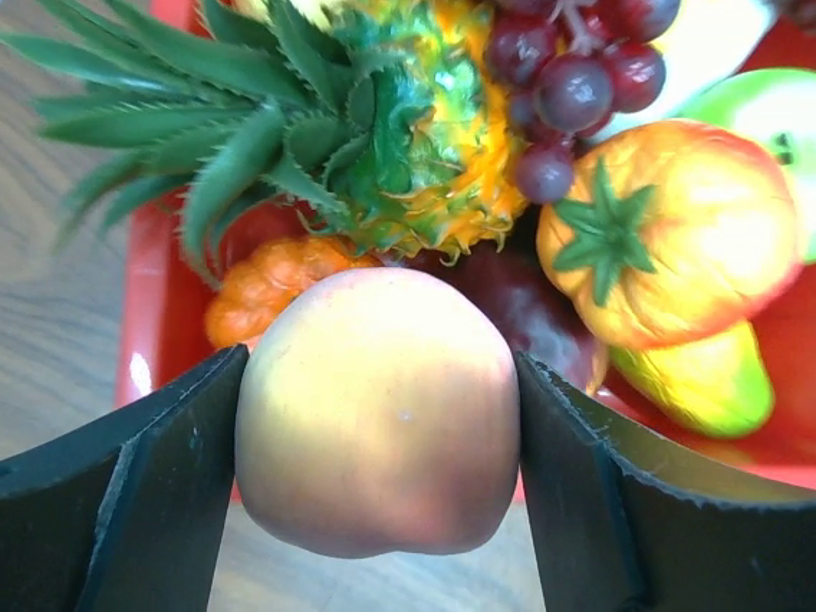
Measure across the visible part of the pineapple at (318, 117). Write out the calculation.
Real size ≈ 13.5 cm
Opposite edges: (36, 101), (505, 129)
Size in the image = √((505 − 36)² + (129 − 101)²) = 470 px
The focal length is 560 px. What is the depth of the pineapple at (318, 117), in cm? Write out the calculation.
Distance from the camera = focal length × real size ÷ size in the image = 560 × 13.5 ÷ 470 = 16.1 cm
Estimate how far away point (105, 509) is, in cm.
7.5
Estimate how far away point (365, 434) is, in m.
0.11
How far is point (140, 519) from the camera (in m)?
0.08
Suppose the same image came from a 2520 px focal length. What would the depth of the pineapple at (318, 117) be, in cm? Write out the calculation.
Distance from the camera = focal length × real size ÷ size in the image = 2520 × 13.5 ÷ 470 = 72.4 cm
